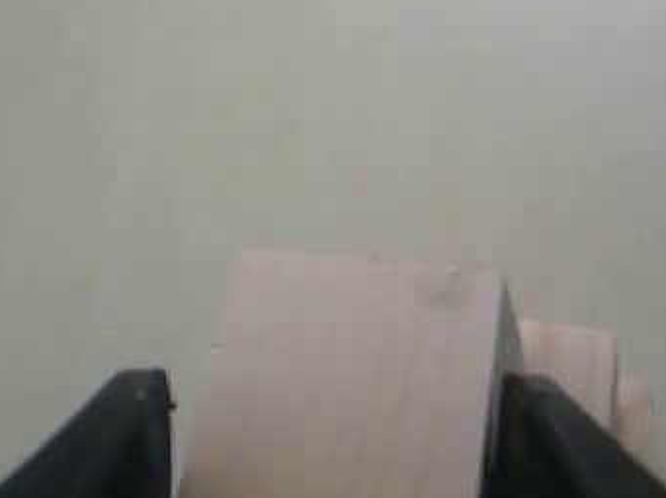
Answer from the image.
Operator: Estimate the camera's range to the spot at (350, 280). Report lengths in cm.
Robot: It's roughly 12.5 cm from the lens.
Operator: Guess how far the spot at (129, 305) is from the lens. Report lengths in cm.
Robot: Its depth is about 39.7 cm.
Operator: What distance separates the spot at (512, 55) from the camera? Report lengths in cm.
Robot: It's about 39.4 cm away.
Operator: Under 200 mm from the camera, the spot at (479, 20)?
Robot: No.
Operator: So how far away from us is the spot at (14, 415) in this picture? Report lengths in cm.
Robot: Its depth is about 39.2 cm.
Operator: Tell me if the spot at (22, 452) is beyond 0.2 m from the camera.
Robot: Yes.
